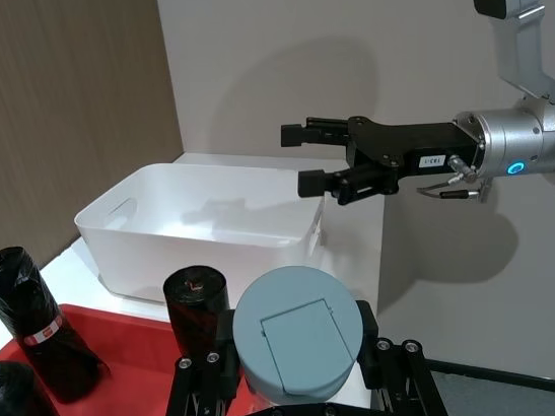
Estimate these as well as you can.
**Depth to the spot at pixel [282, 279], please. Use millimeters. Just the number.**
168

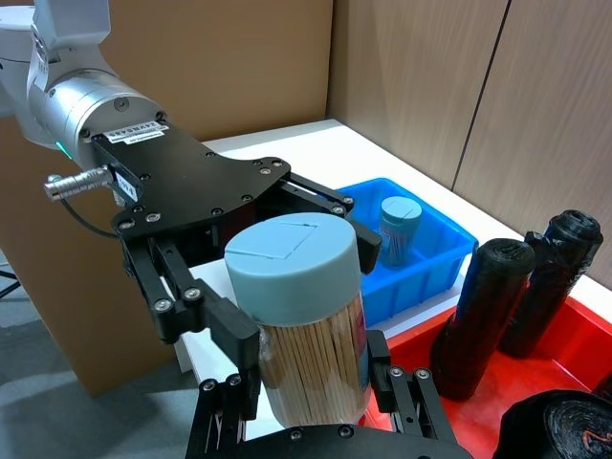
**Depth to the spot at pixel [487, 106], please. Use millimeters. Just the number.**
556

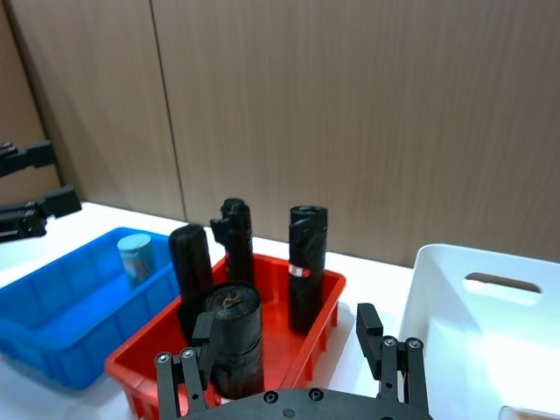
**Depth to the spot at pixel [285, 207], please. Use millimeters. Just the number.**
643

